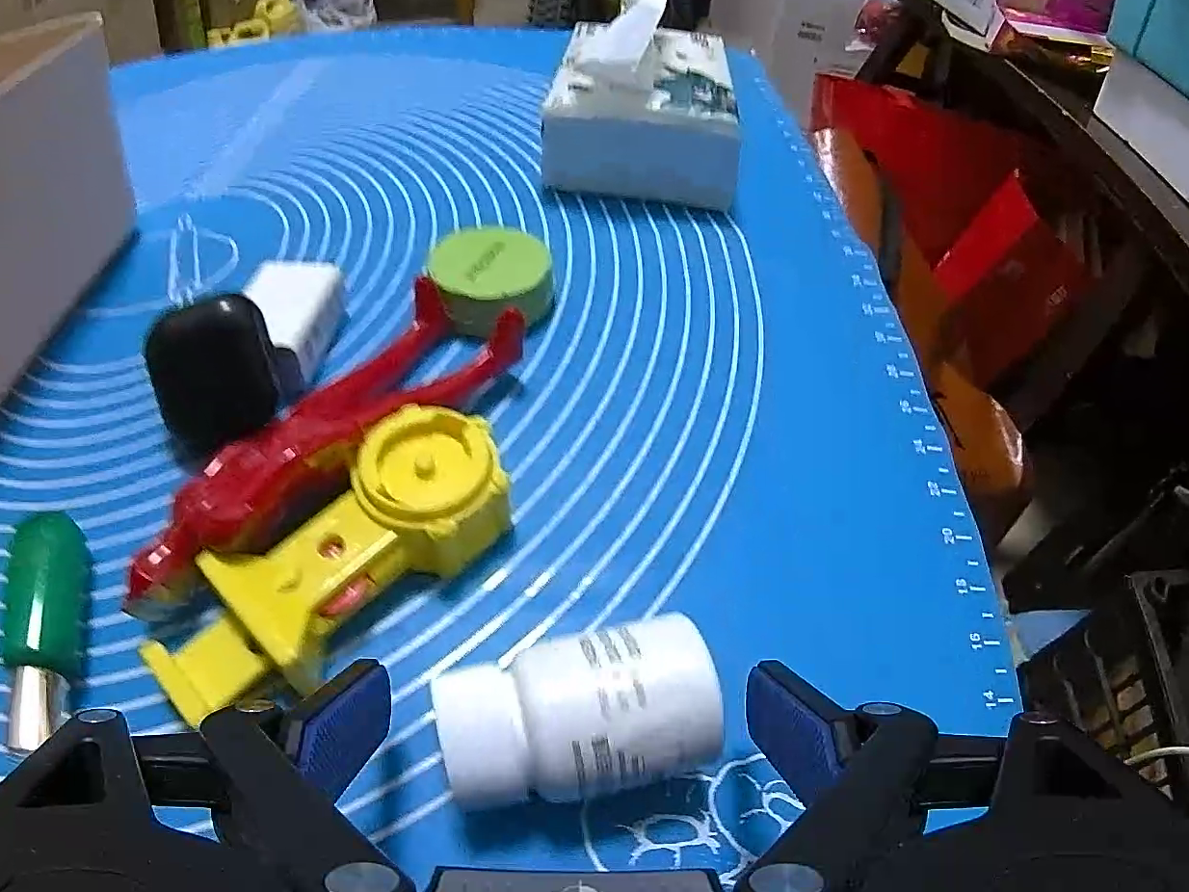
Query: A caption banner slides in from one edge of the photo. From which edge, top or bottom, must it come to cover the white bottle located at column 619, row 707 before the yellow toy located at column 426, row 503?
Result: bottom
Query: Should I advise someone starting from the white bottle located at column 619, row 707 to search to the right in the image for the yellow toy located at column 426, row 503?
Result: no
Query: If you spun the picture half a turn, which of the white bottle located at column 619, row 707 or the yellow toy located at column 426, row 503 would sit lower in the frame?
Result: the yellow toy
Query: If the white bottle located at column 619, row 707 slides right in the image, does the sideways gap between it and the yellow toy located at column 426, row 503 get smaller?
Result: no
